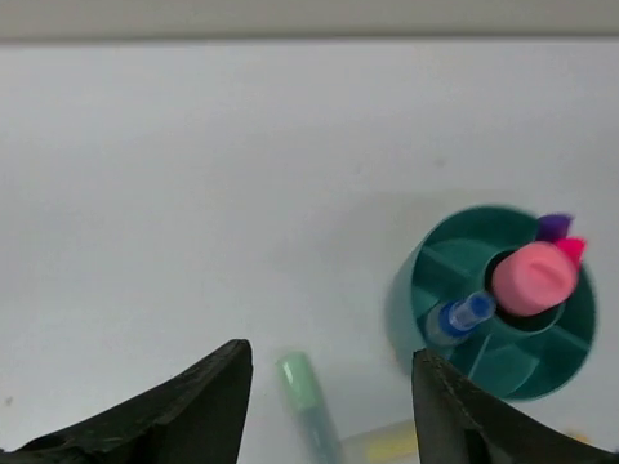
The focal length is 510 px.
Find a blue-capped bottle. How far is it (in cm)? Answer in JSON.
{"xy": [450, 324], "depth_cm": 32.8}
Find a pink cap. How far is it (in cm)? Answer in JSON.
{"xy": [537, 276], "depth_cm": 32.0}
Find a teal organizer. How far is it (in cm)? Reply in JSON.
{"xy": [517, 357], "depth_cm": 38.9}
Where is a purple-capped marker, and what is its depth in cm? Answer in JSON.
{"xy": [553, 224], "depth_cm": 37.6}
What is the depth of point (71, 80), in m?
0.45
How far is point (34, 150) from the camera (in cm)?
43.1
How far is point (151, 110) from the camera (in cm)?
46.0
